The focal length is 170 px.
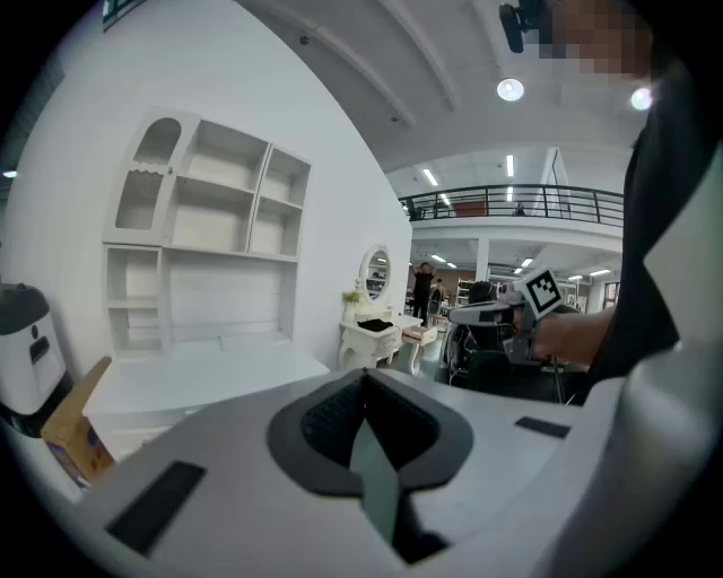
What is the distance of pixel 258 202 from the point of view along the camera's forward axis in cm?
70.1

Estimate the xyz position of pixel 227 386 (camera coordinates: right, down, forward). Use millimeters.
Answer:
(-482, 352, 471)

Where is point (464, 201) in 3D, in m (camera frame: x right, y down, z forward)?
(2.540, -2.168, 3.567)

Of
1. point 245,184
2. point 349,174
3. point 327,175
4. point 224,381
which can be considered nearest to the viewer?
point 224,381

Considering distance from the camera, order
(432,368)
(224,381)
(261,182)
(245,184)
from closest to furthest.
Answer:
(224,381), (261,182), (245,184), (432,368)

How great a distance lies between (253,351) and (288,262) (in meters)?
0.554

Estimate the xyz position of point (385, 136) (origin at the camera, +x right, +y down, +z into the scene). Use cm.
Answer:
(52.0, -333.4, 295.1)

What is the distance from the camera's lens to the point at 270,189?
91.0cm

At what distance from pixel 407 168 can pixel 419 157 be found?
0.551 meters

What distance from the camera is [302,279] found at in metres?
1.186

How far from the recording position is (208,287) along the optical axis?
746 millimetres

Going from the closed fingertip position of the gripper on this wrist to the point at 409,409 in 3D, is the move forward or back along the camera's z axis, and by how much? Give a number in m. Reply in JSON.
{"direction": "back", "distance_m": 0.041}

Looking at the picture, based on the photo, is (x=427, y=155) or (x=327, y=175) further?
(x=427, y=155)

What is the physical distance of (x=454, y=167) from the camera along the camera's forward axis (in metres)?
3.399

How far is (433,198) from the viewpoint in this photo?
4.013 m

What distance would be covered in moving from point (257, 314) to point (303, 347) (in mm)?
458

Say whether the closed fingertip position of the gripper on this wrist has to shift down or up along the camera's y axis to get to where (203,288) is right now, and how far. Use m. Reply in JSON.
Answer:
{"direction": "up", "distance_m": 0.057}

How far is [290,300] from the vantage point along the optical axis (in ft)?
3.220

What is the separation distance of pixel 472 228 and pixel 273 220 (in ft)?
12.885

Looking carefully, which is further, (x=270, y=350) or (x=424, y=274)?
(x=424, y=274)

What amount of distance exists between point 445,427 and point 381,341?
133.5 centimetres

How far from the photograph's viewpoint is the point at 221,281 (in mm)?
799

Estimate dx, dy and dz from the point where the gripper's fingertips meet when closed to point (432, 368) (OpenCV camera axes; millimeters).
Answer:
(993, 1082, 2094)

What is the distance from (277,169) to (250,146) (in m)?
0.245

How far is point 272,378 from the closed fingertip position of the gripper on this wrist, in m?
0.670

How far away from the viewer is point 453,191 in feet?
12.060

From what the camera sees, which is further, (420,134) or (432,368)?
(420,134)
